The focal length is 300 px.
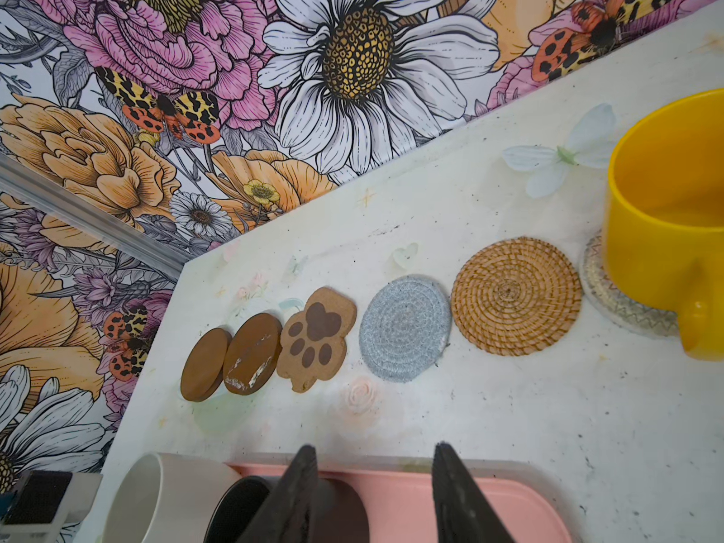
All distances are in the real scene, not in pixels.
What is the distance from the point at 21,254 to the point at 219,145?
42.3 centimetres

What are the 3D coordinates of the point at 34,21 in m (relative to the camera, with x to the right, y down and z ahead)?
(-0.393, -0.282, 0.399)

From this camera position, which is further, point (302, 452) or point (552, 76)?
point (552, 76)

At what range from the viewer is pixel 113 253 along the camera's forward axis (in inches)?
27.44

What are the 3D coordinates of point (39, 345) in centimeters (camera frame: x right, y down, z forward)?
(-57.8, 12.5, 56.3)

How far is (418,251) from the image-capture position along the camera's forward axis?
0.36 m

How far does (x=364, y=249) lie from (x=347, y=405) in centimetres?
18.7

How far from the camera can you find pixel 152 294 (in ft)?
2.43

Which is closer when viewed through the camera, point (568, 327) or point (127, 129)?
point (568, 327)

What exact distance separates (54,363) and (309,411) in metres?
0.56

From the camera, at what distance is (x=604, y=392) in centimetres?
20.2

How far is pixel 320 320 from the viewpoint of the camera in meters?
0.39

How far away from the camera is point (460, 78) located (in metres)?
0.40

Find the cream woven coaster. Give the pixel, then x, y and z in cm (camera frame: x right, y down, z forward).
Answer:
(629, 306), at (19.6, 2.4, 21.3)

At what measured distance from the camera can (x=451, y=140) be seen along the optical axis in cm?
41.4

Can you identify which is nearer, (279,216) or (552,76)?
(552,76)

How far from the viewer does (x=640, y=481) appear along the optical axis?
0.17m

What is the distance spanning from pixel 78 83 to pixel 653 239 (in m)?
0.66
